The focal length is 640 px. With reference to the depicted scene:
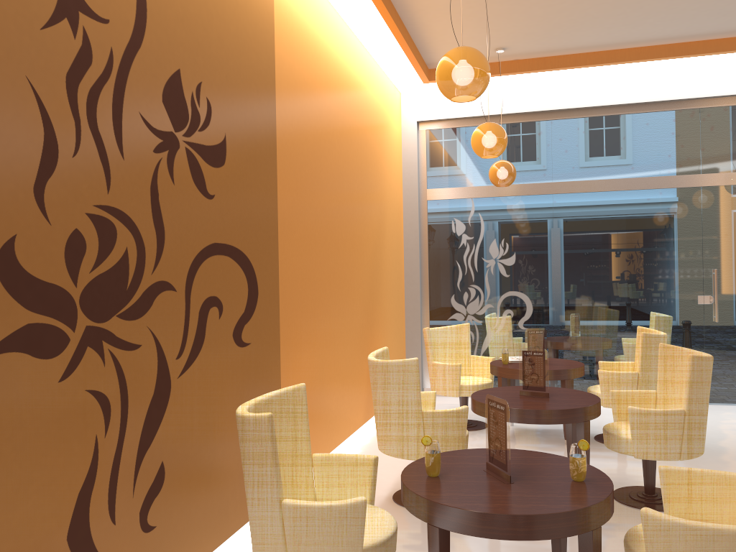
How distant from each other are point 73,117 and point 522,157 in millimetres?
6256

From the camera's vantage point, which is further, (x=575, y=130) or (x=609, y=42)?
(x=575, y=130)

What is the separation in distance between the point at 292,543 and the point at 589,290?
6.02 metres

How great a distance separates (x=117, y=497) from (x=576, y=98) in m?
6.79

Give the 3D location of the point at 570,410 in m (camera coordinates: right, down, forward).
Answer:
(1.28, 0.85, 4.02)

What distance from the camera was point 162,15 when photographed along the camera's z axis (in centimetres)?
300

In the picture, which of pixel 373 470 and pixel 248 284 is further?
pixel 248 284

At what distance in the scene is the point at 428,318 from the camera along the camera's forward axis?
814 centimetres

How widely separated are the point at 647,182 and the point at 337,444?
4790 millimetres

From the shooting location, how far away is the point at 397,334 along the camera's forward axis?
7717 mm

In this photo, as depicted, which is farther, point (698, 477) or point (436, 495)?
point (698, 477)

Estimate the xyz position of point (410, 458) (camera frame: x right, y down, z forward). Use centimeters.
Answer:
(27, 117, 410)

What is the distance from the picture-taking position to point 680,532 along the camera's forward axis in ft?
7.19

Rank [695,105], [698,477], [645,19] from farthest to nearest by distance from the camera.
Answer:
[695,105] > [645,19] > [698,477]

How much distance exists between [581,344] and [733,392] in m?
1.71

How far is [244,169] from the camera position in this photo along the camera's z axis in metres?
3.79

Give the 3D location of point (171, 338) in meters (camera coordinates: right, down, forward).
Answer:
(-0.93, 0.29, 3.02)

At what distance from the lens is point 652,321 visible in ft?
24.4

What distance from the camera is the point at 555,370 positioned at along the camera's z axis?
18.6 feet

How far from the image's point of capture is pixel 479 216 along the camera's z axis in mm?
7971

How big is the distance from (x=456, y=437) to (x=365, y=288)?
249cm

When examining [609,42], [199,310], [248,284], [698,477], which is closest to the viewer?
[698,477]

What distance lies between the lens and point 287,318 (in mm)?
4389
